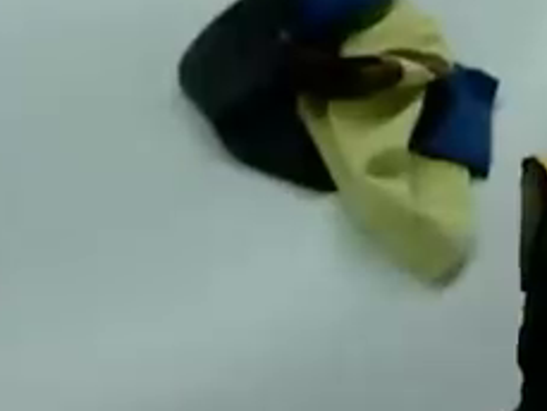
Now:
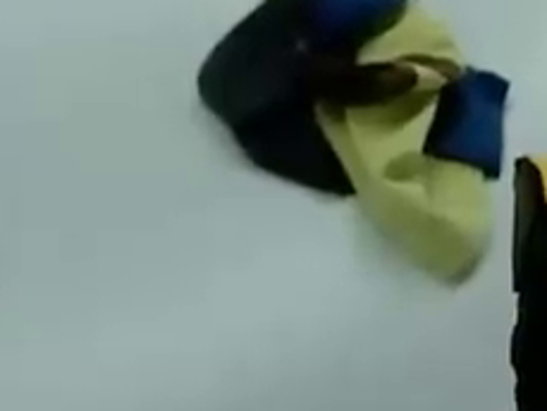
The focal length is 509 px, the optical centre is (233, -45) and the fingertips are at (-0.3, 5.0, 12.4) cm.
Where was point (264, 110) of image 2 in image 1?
[244, 101]
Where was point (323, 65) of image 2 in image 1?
[306, 56]
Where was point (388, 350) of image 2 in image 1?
[368, 351]
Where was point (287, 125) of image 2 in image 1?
[269, 118]
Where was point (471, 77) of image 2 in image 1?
[459, 74]
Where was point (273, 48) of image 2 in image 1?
[257, 39]
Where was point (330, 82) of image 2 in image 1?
[313, 74]
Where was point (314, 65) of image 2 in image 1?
[296, 56]
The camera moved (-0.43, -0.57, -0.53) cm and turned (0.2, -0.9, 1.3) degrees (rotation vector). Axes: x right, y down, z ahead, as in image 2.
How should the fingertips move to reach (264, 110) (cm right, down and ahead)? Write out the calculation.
Same point in image 1: (244, 101)
Lens distortion: small
With the camera's turn undone = (244, 101) rotated by (-0.2, 0.9, -1.3) degrees = (255, 103)
Shift in x = 255 - 264 = -9 px, too small to triangulate
Depth ≈ 28.9 cm
Right of the camera ≈ 1.8 cm
Down from the camera ≈ 9.1 cm
Offset = (right, down, depth) - fingertips = (1.8, 9.1, 28.9) - (-0.3, 5.0, 12.4) = (2.1, 4.1, 16.5) cm
If I closed now, would that point be between the fingertips? no
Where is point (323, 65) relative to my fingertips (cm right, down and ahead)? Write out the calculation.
Same point in image 1: (306, 56)
Lens distortion: small
With the camera's turn undone = (306, 56) rotated by (-0.2, 0.9, -1.3) degrees = (317, 56)
Shift in y = 56 - 65 = -9 px, too small to triangulate
Depth ≈ 29.3 cm
Right of the camera ≈ 5.3 cm
Down from the camera ≈ 6.5 cm
Offset = (right, down, depth) - fingertips = (5.3, 6.5, 29.3) - (-0.3, 5.0, 12.4) = (5.6, 1.5, 16.9) cm
If I closed now, would that point be between the fingertips? no
